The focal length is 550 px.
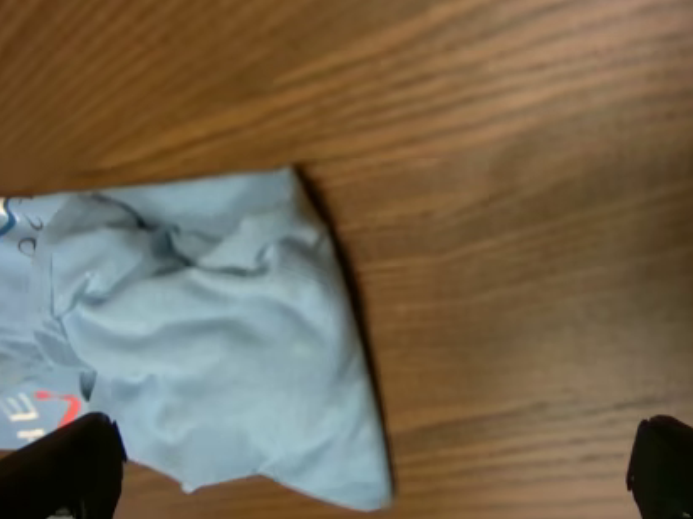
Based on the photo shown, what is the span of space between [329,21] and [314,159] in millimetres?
58

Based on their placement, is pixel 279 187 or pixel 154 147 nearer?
pixel 279 187

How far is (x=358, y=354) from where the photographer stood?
0.836 feet

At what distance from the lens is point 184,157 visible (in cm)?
28.0

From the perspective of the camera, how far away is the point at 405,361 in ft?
0.833

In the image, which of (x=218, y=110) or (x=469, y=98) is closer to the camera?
(x=469, y=98)

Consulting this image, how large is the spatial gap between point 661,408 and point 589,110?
0.380 feet

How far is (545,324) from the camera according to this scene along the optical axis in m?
0.215

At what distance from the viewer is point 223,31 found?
24.4 centimetres

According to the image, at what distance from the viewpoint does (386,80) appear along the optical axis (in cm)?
21.4

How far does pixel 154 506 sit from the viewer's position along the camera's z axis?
0.403m

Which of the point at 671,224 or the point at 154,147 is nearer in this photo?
the point at 671,224

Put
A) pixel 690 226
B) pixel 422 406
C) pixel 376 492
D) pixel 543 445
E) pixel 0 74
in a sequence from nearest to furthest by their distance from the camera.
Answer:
1. pixel 690 226
2. pixel 543 445
3. pixel 422 406
4. pixel 376 492
5. pixel 0 74

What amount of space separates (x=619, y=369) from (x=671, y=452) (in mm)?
136

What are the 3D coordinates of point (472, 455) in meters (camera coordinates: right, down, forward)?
(0.059, 0.091, 0.252)

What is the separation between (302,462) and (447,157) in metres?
0.165

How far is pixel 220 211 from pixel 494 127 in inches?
5.40

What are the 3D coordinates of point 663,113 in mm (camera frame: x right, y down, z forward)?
(104, -48, 171)

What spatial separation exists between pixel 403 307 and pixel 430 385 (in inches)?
1.54

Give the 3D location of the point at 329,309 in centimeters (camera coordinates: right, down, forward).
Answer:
(-0.7, 2.2, 24.2)

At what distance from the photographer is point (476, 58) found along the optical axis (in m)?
0.195

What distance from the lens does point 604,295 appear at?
0.654 feet

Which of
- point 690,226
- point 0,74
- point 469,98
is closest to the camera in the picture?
point 690,226
